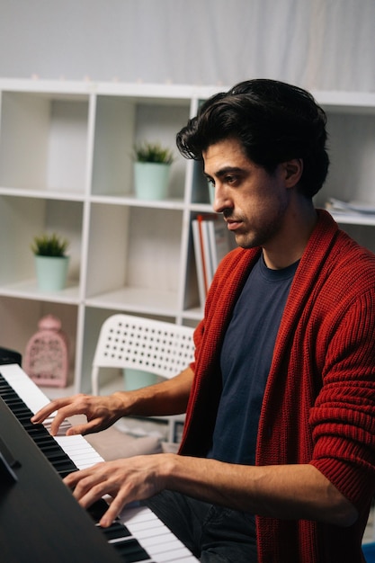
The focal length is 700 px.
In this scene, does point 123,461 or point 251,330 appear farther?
point 251,330

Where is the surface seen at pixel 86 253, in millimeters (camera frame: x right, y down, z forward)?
(-375, -106, 2621)

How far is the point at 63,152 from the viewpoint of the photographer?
2.97 m

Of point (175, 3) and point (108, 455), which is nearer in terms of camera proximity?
point (108, 455)

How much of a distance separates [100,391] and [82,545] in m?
1.90

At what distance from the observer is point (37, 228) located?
117 inches

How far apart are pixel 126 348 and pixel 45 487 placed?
129cm

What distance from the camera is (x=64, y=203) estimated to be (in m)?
2.99

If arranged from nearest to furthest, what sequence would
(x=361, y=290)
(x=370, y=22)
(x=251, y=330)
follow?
(x=361, y=290) → (x=251, y=330) → (x=370, y=22)

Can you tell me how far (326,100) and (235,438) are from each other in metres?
1.29

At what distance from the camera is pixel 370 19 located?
100.0 inches

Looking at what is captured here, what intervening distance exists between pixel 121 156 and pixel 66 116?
34cm

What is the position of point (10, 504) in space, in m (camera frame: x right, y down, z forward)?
(-0.24, 0.31, 0.97)

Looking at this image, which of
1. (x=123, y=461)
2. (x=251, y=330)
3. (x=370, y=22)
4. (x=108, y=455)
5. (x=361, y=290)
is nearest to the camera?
(x=123, y=461)

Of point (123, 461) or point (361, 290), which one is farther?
point (361, 290)

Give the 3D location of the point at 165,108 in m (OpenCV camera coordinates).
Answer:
(-0.09, -0.70, 2.83)

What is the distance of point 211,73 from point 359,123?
0.59 metres

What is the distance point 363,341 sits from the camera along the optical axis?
3.94 feet

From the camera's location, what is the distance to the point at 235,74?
8.80 feet

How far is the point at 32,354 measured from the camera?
2785 millimetres

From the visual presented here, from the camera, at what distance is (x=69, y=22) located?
2842 millimetres

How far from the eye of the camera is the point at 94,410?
1449mm

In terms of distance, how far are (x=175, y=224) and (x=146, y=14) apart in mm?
825
